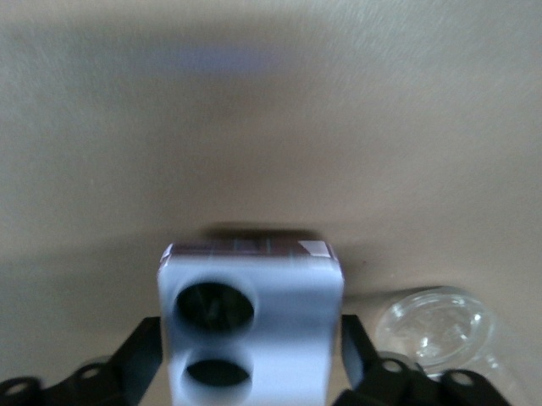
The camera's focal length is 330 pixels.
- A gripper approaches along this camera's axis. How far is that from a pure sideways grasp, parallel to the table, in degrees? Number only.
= 65
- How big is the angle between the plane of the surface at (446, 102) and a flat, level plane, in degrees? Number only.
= 0
